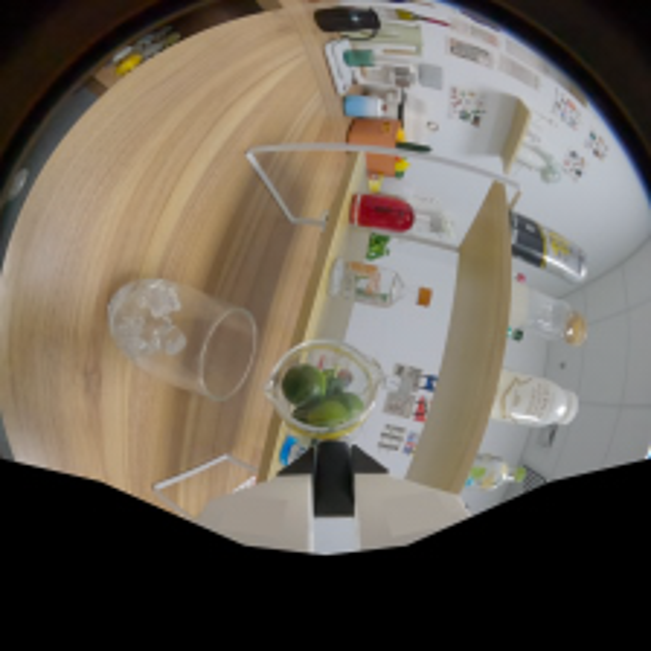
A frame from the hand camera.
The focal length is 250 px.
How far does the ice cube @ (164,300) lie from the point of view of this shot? 140 millimetres.
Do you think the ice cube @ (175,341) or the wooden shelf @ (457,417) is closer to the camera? The ice cube.
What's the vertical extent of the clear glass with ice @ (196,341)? 135 millimetres.
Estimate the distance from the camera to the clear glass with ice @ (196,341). 125 millimetres.
